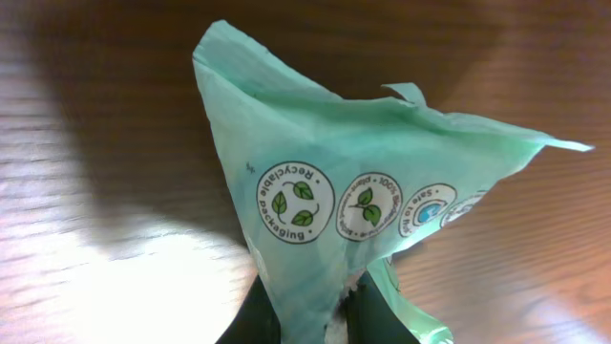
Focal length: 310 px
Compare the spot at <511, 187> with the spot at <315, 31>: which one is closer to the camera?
spot at <315, 31>

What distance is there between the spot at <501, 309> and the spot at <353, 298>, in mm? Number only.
188

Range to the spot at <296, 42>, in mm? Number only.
74

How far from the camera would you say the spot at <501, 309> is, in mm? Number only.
199

